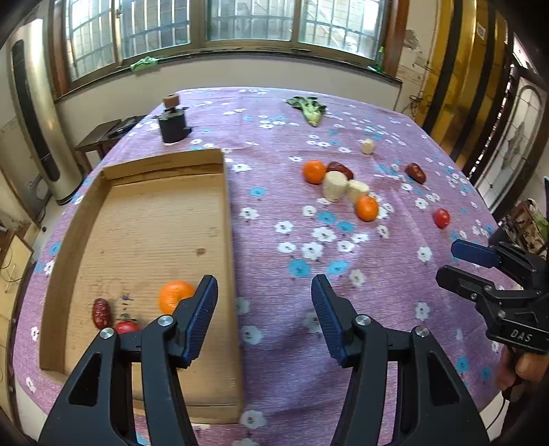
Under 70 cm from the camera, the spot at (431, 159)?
Yes.
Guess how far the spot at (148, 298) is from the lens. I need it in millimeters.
174 mm.
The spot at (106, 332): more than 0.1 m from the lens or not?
No.
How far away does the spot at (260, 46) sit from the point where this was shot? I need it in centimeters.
99.9 cm.
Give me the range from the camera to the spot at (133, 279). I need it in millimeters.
184 mm.
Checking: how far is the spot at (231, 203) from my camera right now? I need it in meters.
0.264 m.
